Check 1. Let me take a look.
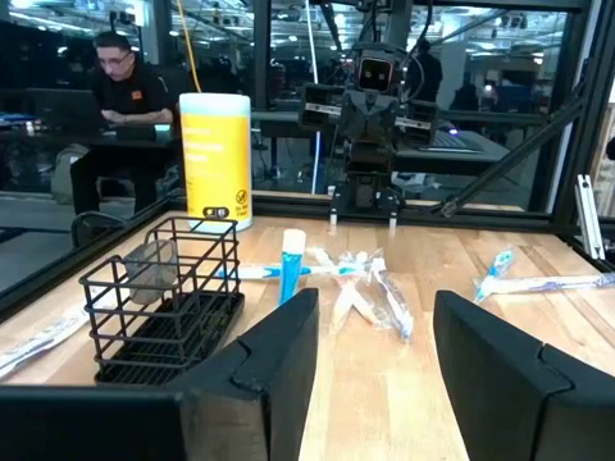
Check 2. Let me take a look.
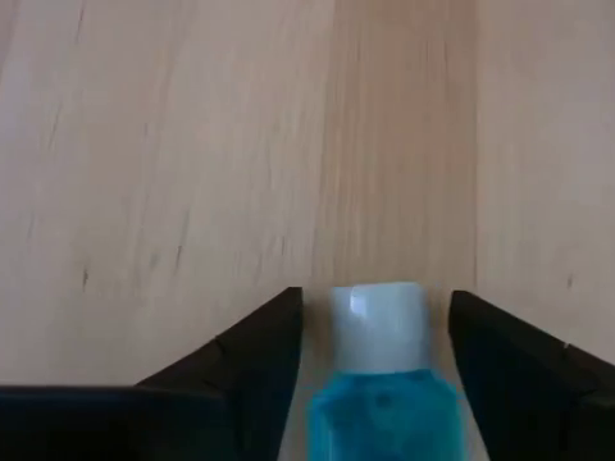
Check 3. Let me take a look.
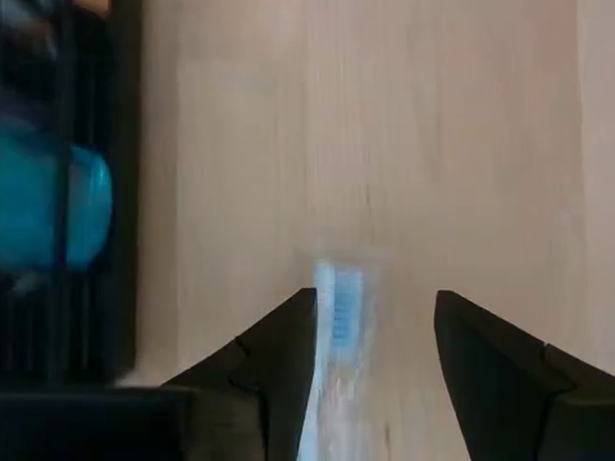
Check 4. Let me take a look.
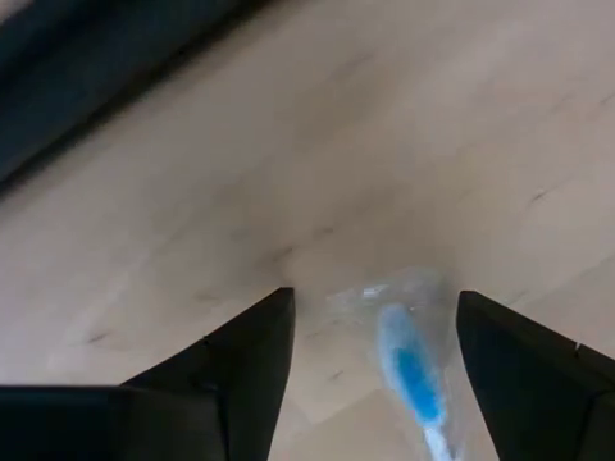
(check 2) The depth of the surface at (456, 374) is 107 mm.
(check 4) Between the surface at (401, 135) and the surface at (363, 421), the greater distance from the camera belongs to the surface at (363, 421).
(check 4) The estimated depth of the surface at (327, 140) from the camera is 100 mm.
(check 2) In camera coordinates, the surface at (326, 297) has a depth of 110 mm.
